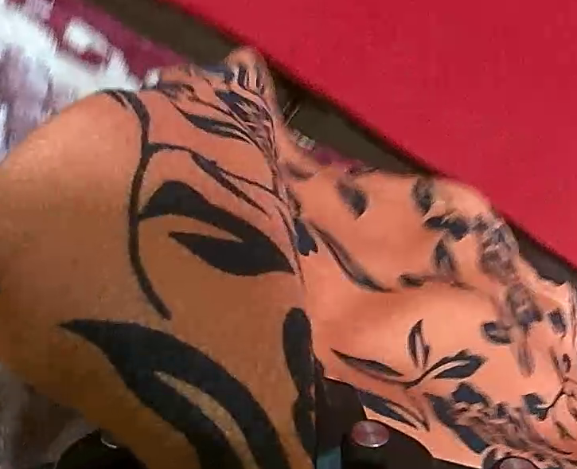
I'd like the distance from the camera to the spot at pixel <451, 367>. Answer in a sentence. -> The distance from the camera to the spot at pixel <451, 367> is 207 mm.
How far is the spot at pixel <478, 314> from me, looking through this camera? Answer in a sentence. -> The depth at the spot at pixel <478, 314> is 233 mm.
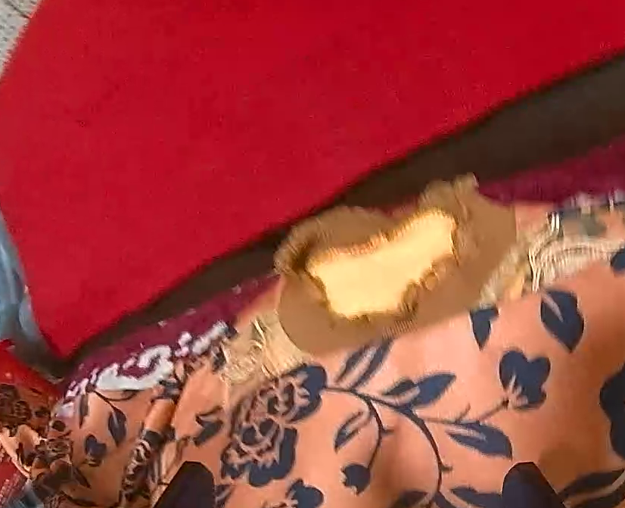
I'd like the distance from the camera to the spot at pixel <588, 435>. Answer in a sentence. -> The distance from the camera to the spot at pixel <588, 435> is 127 mm.
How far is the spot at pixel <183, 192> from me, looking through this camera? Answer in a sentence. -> The depth at the spot at pixel <183, 192> is 522 mm.
